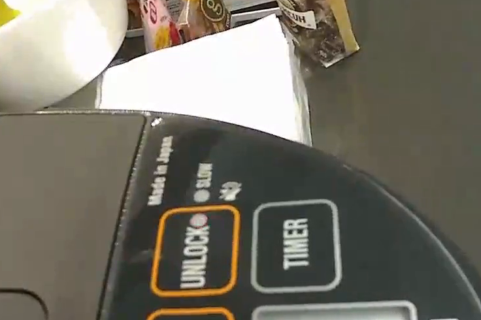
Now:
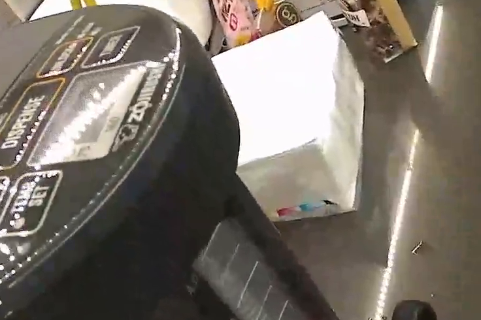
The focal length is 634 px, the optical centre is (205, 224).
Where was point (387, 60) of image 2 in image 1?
[328, 65]
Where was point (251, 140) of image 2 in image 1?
hidden
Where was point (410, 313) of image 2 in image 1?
out of view
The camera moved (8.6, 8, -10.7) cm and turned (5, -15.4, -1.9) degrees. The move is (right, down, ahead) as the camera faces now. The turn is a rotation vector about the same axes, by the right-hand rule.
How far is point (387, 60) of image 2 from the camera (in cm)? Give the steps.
In image 1: (328, 65)
Lens distortion: small
Without the rotation = (328, 65) rotated by (-5, 15.4, 1.9) degrees = (520, 118)
Shift in x = 520 - 387 = 133 px
Pixels from centre = 520 - 205 = 315 px
Depth = (focal length · move right - pixels from centre · move ahead) / shift = (634 · 8.6 - 315 · (-10.7)) / 133 = (5452.4 - (-3370.5)) / 133 = 8822.9 / 133 = 66.3 cm
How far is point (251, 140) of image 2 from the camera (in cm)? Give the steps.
In image 1: hidden, so can't triangulate
Depth ≈ 55.2 cm
